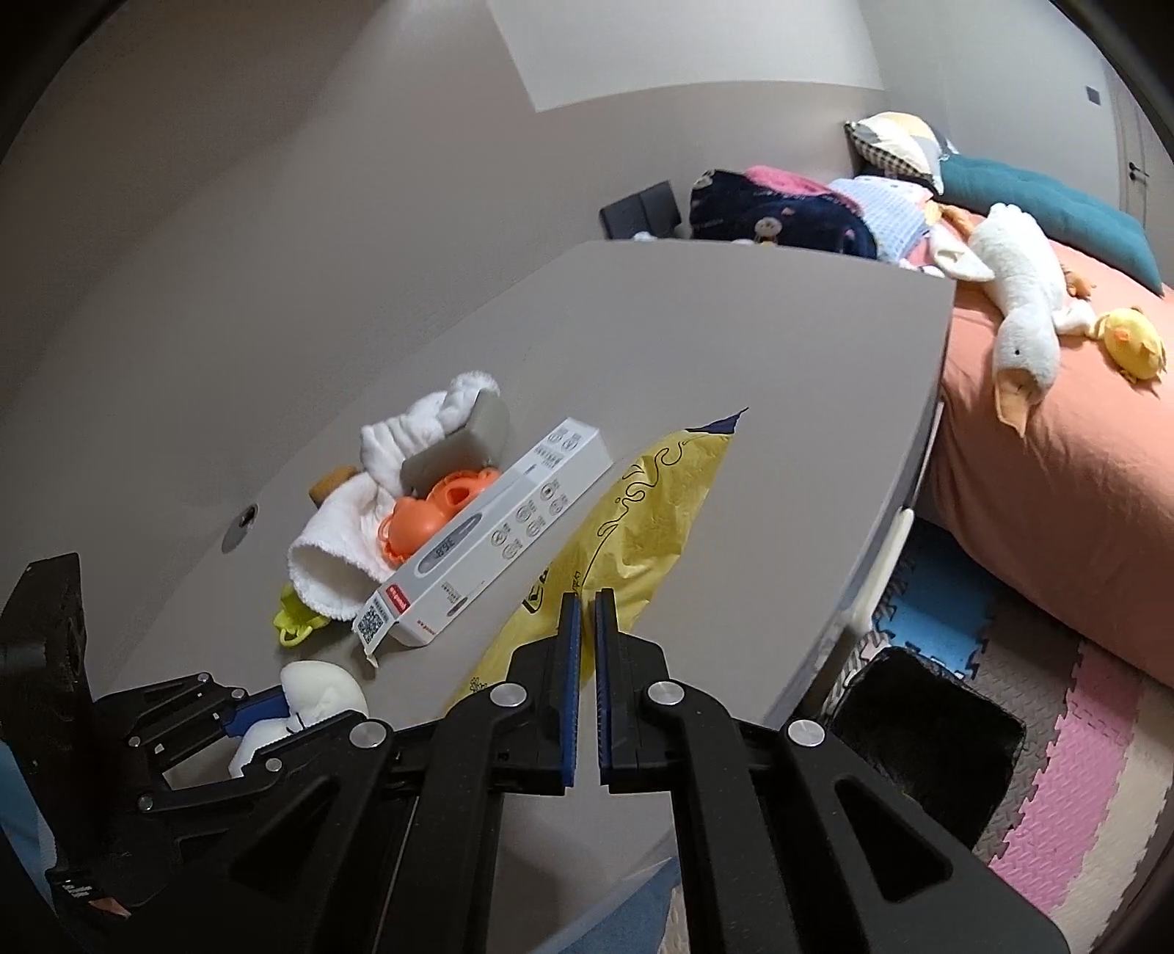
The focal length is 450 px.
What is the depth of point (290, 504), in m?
0.360
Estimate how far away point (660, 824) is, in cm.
12.5
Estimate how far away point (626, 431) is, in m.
0.268
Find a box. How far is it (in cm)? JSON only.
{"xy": [434, 588], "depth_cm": 19.9}
